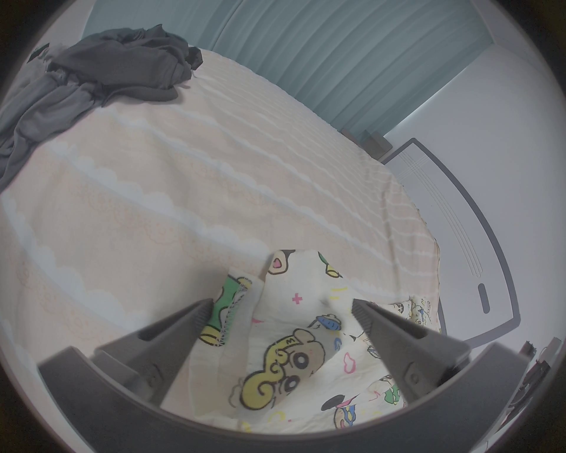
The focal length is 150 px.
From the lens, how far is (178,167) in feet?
0.392

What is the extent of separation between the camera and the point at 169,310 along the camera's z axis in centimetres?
7.1

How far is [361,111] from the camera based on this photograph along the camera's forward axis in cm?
111.8

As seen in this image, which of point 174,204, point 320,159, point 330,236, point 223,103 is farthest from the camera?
point 320,159

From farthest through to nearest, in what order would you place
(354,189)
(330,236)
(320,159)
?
1. (354,189)
2. (320,159)
3. (330,236)

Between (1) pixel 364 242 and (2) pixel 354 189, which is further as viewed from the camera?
(2) pixel 354 189

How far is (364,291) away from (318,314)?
12.9 centimetres

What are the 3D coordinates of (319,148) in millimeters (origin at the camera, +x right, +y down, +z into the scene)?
(109, -227, 409)

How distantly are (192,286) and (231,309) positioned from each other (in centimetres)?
2.9

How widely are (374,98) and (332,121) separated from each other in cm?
46.2

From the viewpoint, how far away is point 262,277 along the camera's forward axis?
4.64 inches

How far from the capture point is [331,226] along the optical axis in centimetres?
21.7

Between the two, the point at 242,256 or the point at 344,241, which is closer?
the point at 242,256

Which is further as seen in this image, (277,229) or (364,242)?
(364,242)

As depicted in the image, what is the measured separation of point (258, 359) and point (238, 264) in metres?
0.069

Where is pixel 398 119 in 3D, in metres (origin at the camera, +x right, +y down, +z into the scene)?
(1.167, -1.077, 1.104)

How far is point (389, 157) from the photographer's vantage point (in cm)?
110.8

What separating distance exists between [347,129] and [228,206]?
164.1 cm

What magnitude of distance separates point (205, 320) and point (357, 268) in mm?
201

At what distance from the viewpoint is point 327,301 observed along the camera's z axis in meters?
0.110

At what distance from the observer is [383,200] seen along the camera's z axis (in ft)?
1.736

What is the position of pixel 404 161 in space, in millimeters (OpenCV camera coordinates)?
(989, -529, 981)

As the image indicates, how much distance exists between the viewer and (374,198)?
0.488 metres
